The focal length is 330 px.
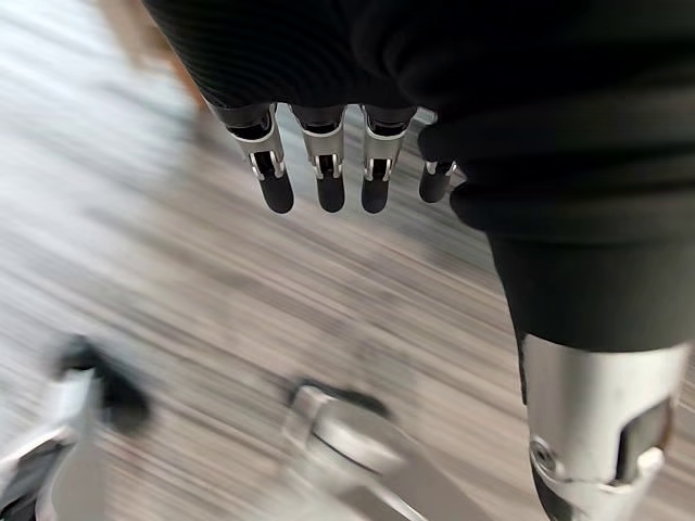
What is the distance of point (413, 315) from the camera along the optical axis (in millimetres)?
591

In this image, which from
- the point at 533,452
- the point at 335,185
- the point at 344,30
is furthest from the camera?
the point at 335,185

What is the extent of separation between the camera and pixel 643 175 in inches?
2.03

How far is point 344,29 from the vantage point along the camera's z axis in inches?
2.55

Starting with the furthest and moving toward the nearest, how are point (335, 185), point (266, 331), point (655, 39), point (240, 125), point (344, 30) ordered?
point (266, 331), point (335, 185), point (240, 125), point (344, 30), point (655, 39)

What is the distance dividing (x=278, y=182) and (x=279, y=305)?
46.0 centimetres

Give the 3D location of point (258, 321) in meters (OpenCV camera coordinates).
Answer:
(-0.178, 0.094, 0.597)

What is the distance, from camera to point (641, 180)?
52 mm

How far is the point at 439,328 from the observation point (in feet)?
1.92

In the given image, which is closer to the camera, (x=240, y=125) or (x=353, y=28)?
(x=353, y=28)

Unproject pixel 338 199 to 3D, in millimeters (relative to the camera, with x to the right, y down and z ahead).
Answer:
(-12, -46, 211)

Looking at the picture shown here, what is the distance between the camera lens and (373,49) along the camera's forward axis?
6.1 cm

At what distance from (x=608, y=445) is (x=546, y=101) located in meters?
0.08

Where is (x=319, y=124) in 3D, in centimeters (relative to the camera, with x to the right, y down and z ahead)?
(-1.5, -6.0, 13.6)

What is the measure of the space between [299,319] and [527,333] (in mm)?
538

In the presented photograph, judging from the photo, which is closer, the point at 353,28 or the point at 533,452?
the point at 353,28

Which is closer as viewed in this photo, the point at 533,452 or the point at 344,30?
the point at 344,30

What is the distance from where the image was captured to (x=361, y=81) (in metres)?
0.08

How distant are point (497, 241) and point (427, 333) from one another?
531 millimetres

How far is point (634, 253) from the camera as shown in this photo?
2.25 inches

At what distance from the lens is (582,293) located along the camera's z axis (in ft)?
0.21

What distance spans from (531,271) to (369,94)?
0.06 m

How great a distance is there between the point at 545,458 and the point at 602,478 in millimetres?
12
